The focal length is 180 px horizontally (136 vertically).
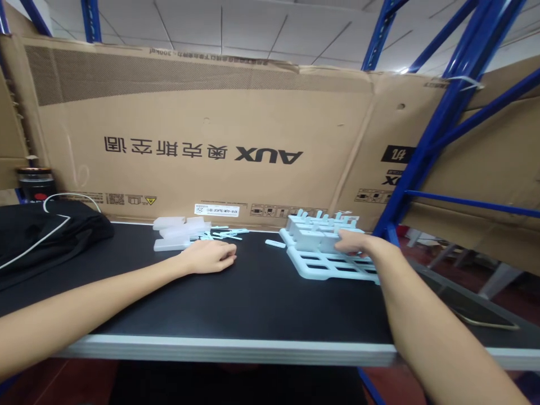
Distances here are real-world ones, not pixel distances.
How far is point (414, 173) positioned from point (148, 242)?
82.9 centimetres

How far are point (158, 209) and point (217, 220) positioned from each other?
19.6 cm

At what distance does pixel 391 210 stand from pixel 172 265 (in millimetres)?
705

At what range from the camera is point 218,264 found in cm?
34.8

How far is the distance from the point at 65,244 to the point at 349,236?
61.8 centimetres

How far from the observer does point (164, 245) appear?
0.39 m

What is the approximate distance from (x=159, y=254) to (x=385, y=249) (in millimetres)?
456

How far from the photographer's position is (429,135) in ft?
2.03

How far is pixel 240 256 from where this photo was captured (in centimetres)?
43.3

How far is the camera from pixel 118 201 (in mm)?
468

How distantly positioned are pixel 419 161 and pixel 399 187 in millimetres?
106

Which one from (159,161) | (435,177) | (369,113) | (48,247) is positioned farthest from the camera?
(435,177)

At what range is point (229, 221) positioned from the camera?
1.925ft

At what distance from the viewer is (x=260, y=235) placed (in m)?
0.58

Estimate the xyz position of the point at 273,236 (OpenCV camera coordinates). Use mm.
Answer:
(6, 147, 610)

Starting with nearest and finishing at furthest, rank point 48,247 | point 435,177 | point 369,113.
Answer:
point 48,247 → point 369,113 → point 435,177

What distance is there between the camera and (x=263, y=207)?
1.950 ft

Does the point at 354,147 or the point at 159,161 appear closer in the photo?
the point at 159,161

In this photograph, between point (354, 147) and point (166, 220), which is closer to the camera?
point (166, 220)

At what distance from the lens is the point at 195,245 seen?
13.78 inches

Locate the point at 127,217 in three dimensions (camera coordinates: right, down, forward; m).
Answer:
(-0.465, 0.066, 0.494)

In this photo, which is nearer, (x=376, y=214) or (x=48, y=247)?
(x=48, y=247)

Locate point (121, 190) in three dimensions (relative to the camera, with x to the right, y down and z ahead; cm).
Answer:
(-45.9, -4.9, 46.3)
